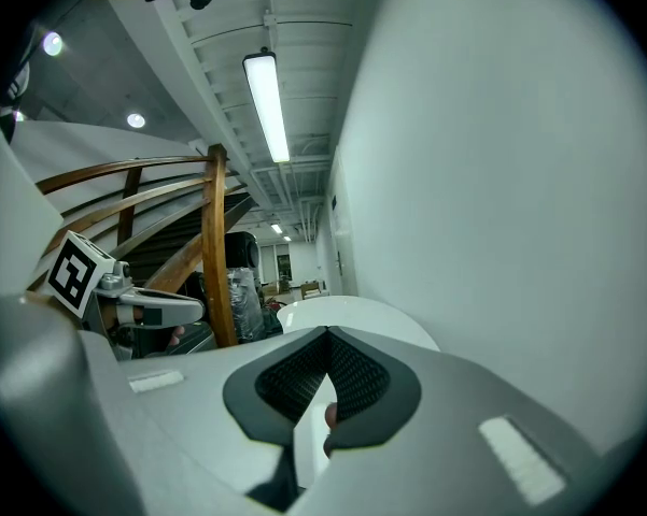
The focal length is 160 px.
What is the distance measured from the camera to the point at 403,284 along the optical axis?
657 millimetres

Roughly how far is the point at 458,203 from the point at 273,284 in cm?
433.1

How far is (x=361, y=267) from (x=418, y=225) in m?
0.725

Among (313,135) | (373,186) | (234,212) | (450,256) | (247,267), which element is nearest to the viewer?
(450,256)

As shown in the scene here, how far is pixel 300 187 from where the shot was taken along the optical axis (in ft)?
8.288

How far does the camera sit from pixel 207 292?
119.3cm

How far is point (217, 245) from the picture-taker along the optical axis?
1.240 meters

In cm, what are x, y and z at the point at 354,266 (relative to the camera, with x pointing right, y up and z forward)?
(26.4, -7.0, 136.9)

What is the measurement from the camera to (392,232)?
692 mm

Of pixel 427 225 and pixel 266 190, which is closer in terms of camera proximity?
pixel 427 225

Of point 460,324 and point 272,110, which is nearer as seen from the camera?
point 460,324

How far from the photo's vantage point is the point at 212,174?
121.6 cm

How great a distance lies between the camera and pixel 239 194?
9.336 feet

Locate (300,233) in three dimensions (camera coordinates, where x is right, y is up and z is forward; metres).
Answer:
(-0.547, 0.581, 3.892)

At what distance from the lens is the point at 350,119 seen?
917 millimetres

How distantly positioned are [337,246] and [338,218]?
1.448 ft

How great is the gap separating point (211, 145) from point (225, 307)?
1522 millimetres

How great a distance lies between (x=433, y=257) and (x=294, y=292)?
4.132m

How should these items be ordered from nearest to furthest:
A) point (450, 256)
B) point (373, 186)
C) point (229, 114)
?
point (450, 256), point (373, 186), point (229, 114)

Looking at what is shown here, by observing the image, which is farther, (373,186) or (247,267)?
(247,267)

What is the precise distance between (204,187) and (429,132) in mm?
1640

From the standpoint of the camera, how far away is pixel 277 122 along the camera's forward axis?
104.2 centimetres

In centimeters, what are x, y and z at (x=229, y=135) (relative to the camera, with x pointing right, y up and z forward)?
(-93.4, 118.4, 125.5)
